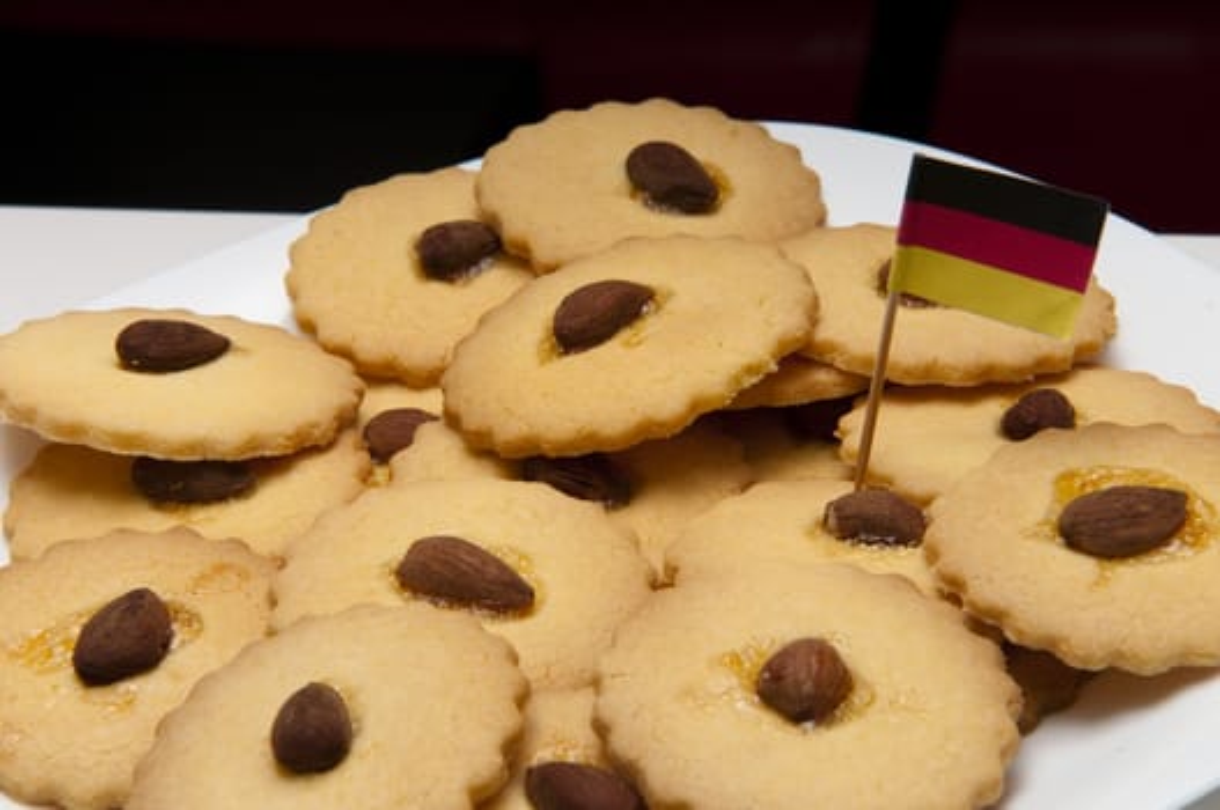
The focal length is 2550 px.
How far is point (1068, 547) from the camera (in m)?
0.405
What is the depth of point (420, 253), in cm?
50.3
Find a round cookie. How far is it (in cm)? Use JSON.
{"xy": [505, 535], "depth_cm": 42.9}
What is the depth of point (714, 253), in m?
0.474
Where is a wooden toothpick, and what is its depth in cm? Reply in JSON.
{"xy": [876, 387], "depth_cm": 43.4}
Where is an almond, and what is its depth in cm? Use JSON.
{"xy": [461, 575], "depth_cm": 41.4}
